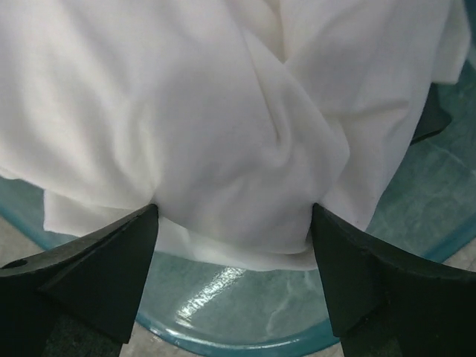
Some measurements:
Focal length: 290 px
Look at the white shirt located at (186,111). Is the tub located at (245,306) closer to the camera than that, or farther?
farther

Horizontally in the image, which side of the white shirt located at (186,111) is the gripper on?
right

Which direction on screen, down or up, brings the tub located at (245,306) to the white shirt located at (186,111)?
up

